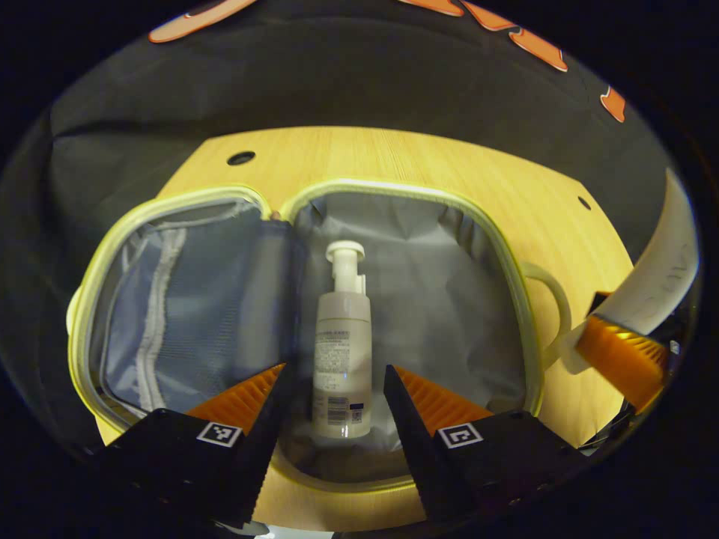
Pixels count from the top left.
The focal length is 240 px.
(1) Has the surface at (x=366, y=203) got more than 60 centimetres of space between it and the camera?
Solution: No
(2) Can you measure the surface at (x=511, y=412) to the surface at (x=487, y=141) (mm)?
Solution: Around 629 millimetres.
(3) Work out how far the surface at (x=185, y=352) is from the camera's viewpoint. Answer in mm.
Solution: That's 151 millimetres.
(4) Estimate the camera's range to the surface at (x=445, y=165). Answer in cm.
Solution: It's 40.5 centimetres away.
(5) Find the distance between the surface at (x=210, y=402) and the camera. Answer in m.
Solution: Roughly 0.079 metres.
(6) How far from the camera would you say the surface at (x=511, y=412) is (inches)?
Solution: It's 2.7 inches away.
